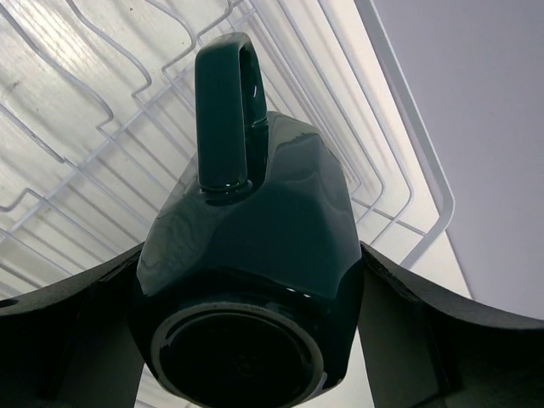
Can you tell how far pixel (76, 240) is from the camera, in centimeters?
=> ~25.6 centimeters
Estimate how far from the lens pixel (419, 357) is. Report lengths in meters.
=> ~0.078 meters
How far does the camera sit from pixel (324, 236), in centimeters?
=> ~9.3 centimeters
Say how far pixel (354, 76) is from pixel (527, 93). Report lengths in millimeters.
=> ~144 millimeters
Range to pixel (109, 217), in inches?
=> ~10.3 inches
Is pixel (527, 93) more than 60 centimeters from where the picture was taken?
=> no
